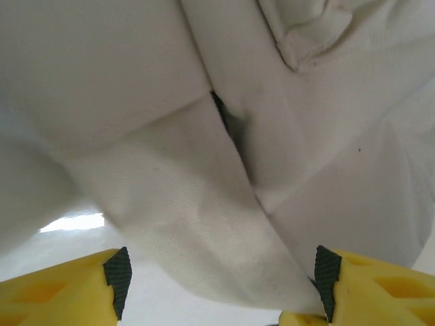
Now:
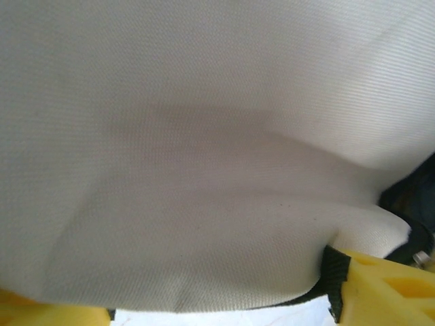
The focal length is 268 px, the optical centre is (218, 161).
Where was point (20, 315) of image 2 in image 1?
on the gripper
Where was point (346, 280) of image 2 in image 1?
on the gripper
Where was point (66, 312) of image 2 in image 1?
on the gripper
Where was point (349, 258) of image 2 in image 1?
on the gripper
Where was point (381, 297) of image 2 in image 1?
on the gripper
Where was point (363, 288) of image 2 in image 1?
on the gripper
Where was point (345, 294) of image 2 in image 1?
on the gripper
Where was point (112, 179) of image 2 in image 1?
out of view
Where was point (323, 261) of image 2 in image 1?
on the gripper
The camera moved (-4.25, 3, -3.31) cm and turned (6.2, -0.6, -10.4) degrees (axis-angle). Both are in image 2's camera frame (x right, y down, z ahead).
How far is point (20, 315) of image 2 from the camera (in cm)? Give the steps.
Match in image 1: it moves with the camera, so can't triangulate
Depth by eye ≈ 5.8 cm
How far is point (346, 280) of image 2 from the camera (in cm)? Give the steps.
Match in image 1: it moves with the camera, so can't triangulate
Depth by eye ≈ 7.7 cm
